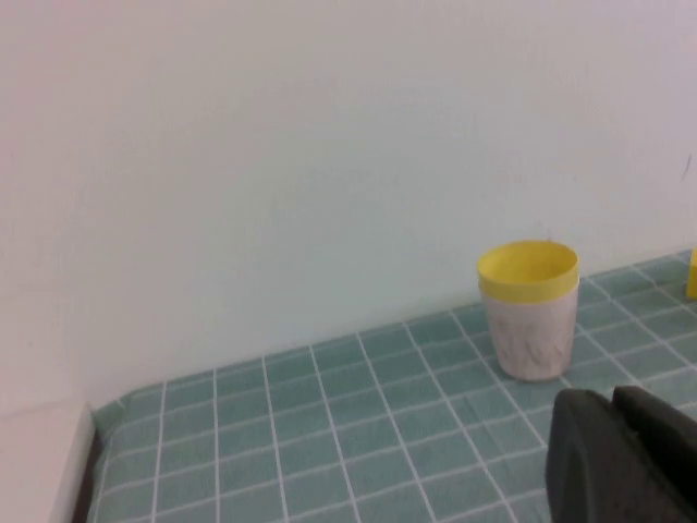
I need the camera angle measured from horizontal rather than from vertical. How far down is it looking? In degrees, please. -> 25°.
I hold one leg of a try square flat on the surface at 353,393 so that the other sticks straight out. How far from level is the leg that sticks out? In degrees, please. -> 90°.
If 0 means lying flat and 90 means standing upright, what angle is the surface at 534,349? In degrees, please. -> 79°.
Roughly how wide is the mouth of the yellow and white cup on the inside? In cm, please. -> 6.9cm.
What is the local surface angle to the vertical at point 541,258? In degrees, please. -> 15°.
